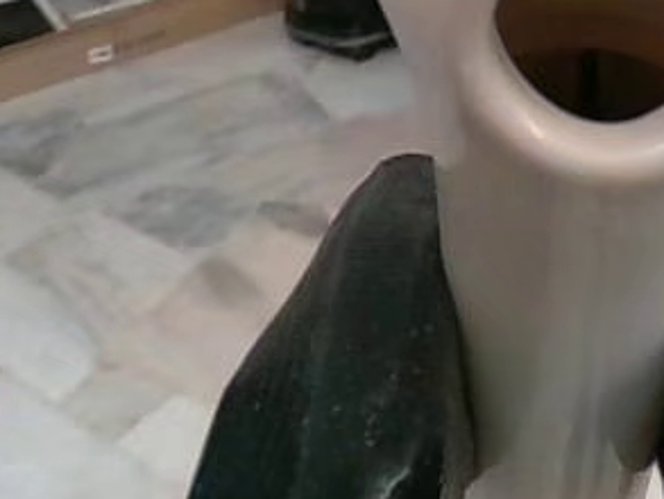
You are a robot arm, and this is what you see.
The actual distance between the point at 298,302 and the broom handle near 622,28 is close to 1.3 inches.
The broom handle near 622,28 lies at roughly 2.6 inches from the camera.
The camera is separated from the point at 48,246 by 55.2 inches.
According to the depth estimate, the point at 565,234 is 2.4 inches from the camera.
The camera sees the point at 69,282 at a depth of 52.4 inches.
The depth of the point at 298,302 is 3.0 inches.
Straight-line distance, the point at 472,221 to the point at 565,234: 0.3 inches.
